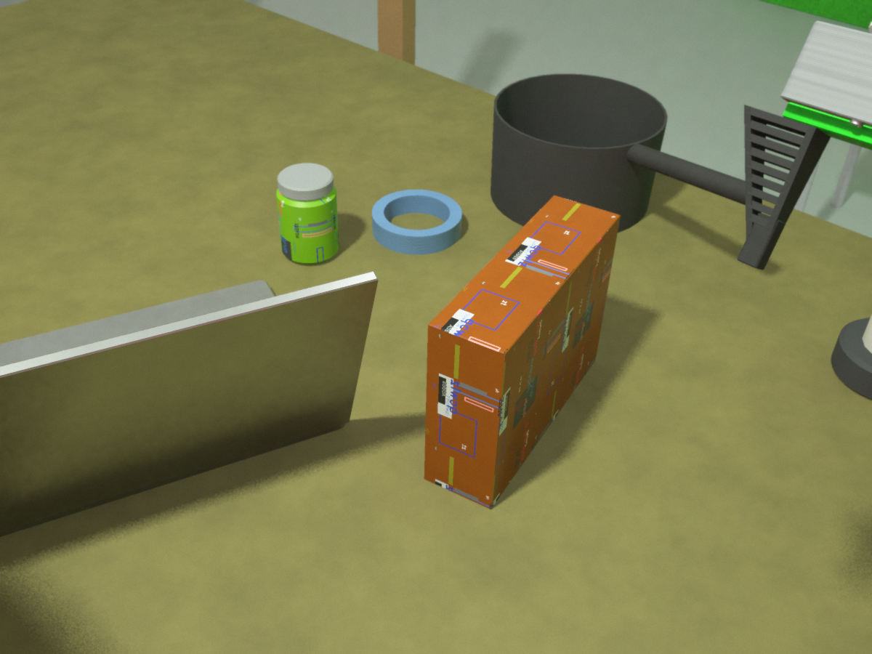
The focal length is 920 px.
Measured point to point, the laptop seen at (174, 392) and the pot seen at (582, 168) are 545 millimeters apart.
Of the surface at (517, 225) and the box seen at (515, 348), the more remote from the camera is the surface at (517, 225).
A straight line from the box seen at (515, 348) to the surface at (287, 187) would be 395 millimeters long.
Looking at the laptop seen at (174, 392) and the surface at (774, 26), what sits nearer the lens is the laptop seen at (174, 392).
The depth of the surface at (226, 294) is 943 millimeters.
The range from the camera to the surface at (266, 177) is 1158 millimeters.
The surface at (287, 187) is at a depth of 953 millimeters.
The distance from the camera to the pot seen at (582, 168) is 1009 millimeters.
